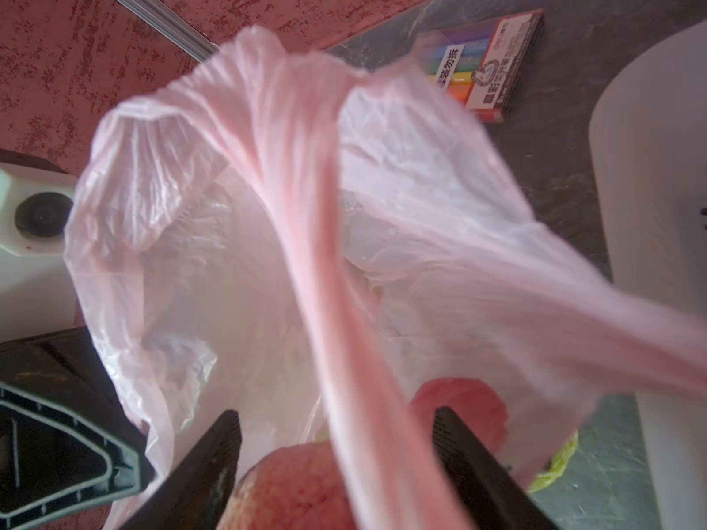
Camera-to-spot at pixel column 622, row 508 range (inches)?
around 7.9 inches

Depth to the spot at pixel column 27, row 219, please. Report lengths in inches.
around 4.4 inches

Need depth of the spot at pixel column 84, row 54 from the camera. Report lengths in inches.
around 18.5 inches

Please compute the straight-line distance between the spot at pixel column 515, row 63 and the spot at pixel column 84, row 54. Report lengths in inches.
around 26.1 inches

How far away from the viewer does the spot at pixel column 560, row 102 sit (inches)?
around 10.6 inches

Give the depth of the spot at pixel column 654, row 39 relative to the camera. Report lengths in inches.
around 9.4 inches

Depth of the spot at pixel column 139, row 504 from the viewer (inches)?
around 4.0 inches

